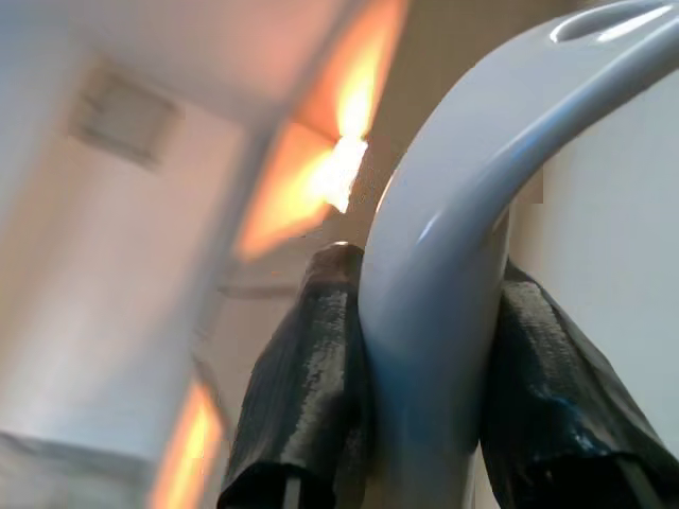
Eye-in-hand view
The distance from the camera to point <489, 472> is seven centimetres.
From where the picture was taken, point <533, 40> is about seven centimetres away.
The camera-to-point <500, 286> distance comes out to six centimetres.
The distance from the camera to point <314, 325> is six centimetres.
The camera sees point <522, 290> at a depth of seven centimetres.
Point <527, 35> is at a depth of seven centimetres.
